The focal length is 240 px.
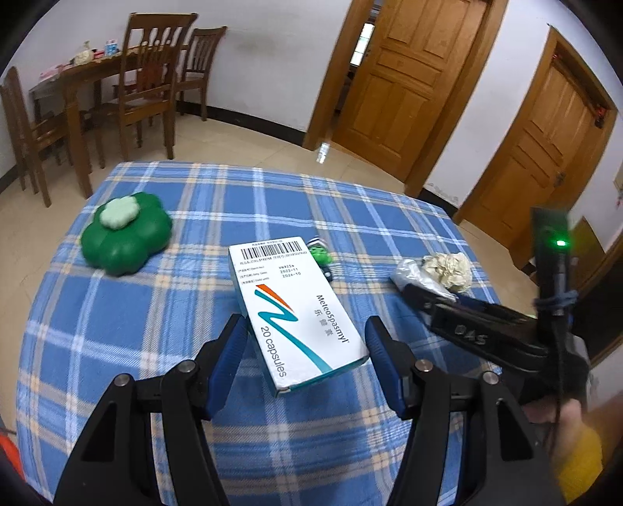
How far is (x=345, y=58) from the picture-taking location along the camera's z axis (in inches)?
48.99

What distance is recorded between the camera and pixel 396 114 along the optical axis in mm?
1587

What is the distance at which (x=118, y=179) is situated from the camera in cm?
22.8

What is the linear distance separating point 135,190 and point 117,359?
0.200m

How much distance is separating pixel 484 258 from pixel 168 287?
78.09 inches

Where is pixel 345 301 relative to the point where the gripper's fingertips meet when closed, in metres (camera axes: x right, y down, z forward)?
(0.032, 0.003, 0.073)

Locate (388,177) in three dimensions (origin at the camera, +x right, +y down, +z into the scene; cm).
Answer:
(65.1, -65.5, 182.4)

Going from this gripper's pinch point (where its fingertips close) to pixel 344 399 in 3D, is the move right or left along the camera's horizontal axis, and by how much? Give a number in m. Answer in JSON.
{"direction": "right", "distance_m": 0.025}

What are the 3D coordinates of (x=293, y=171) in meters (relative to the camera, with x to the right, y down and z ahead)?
(-0.099, -0.551, 1.470)

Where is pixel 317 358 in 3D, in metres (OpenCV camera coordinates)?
(0.004, 0.045, 0.100)

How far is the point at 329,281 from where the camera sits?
20.8cm

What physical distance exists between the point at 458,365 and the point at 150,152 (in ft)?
5.956

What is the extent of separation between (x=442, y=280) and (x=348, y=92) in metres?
2.069

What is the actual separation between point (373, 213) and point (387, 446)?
0.272m

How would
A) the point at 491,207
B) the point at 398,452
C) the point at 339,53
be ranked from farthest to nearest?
the point at 491,207, the point at 339,53, the point at 398,452

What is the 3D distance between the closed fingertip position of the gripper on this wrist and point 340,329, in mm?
24

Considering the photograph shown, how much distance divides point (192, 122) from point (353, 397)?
2.273 meters

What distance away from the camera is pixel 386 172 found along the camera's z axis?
1.895 m

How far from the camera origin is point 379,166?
74.91 inches

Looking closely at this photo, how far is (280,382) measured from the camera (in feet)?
0.291

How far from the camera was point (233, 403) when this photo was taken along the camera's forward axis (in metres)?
0.126

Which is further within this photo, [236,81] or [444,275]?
[236,81]

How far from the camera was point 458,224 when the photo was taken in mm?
1696

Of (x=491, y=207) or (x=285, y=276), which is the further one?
(x=491, y=207)

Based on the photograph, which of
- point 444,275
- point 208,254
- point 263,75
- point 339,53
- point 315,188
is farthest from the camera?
point 263,75

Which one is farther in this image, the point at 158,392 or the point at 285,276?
the point at 285,276

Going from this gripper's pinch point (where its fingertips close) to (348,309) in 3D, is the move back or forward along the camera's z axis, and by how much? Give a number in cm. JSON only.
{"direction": "forward", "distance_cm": 6.8}
